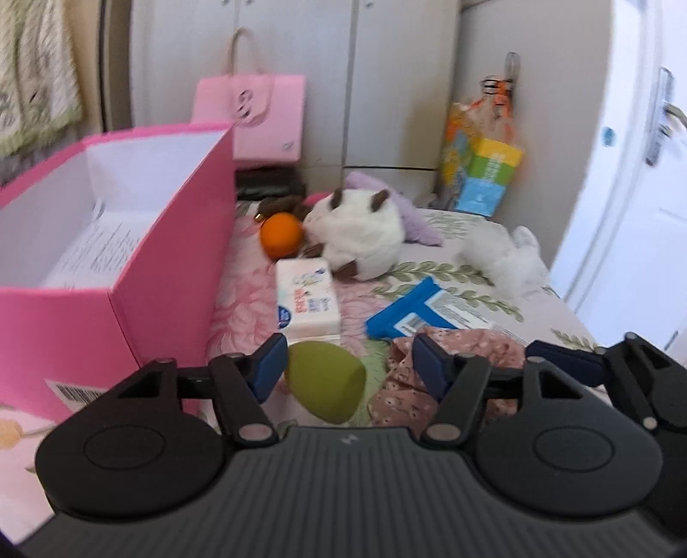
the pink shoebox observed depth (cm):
30.0
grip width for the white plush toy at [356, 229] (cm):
8.3
